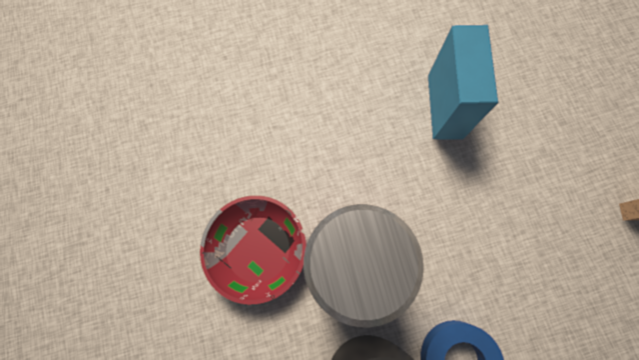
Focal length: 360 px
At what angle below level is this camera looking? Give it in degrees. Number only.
75
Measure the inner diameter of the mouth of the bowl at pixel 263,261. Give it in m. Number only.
0.08
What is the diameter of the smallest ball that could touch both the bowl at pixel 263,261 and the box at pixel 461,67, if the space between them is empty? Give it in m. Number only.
0.15
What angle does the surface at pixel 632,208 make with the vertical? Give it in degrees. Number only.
0
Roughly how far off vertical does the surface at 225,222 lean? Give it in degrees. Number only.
35
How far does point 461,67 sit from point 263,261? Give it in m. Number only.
0.22
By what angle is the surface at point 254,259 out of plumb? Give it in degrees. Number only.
90
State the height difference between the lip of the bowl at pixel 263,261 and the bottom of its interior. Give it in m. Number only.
0.02
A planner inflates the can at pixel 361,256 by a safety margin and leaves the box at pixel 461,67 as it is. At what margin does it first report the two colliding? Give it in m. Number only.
0.11
